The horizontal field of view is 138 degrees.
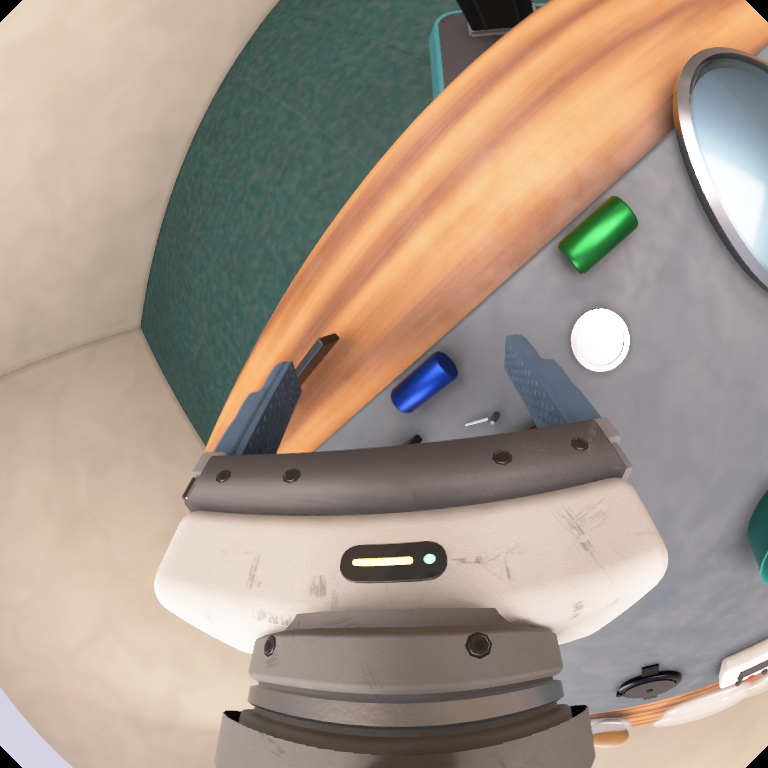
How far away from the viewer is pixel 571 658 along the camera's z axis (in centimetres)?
28.2

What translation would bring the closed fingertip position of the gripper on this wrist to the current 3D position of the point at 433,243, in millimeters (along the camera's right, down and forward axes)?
(32, -102, 72)

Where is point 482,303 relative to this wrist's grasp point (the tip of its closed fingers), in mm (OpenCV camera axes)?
(64, -48, 56)

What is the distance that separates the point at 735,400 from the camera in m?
0.133

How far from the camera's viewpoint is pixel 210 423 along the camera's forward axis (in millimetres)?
2070

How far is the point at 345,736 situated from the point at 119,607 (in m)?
2.433

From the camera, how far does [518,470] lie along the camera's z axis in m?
0.064

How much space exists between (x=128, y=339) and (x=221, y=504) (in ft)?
10.315

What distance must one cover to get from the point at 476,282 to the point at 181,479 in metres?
2.488

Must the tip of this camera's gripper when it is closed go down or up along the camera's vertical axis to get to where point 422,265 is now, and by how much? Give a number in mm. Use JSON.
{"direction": "up", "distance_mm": 87}

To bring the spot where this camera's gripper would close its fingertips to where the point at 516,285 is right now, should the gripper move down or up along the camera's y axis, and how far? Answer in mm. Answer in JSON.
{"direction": "up", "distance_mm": 59}

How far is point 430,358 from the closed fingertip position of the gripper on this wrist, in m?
0.074

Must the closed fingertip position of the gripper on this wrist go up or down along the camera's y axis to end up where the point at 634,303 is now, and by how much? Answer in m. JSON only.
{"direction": "up", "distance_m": 0.044}

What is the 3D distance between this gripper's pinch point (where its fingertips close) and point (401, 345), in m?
0.120

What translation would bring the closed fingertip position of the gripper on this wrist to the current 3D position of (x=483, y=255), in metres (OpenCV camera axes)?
(0.068, -0.087, 0.057)

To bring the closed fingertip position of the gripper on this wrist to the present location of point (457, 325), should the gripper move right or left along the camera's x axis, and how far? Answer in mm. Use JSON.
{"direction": "right", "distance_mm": 48}

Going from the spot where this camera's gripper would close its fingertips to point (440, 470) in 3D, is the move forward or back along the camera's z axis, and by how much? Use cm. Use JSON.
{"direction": "back", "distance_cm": 9.5}

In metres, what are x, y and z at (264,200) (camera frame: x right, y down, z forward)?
(-0.539, -0.828, 1.200)

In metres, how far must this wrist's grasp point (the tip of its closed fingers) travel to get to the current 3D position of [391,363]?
0.129

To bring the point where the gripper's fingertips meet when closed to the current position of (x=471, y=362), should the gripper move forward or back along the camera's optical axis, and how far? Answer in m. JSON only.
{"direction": "forward", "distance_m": 0.075}
